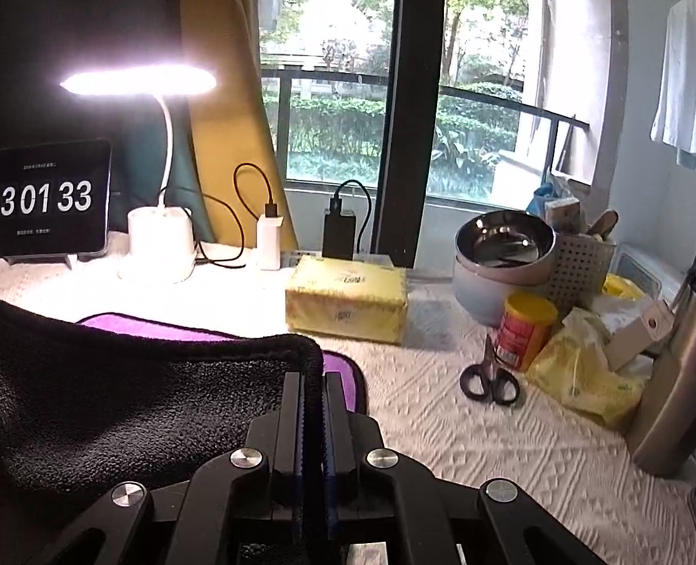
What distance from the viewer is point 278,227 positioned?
441 millimetres

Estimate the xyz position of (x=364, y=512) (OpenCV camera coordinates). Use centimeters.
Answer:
(0.4, 4.6, 6.7)

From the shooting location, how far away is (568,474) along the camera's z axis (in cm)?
23.5

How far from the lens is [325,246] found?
1.518 ft

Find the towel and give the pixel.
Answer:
(97, 398)

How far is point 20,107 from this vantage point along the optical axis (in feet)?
1.359

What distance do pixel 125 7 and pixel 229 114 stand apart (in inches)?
9.30

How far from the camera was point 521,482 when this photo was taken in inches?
9.15

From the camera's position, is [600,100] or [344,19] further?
[600,100]

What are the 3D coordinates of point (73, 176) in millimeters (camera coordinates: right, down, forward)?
(-403, -160, 451)

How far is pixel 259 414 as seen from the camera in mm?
118

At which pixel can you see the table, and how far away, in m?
(503, 435), 0.276 m

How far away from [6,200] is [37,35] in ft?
0.907

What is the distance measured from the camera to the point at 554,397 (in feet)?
1.029

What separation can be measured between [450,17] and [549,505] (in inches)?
103.59

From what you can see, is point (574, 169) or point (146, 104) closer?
point (146, 104)

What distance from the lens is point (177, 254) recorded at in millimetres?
479

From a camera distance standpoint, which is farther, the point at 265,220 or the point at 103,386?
the point at 265,220

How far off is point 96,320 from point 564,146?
2484mm
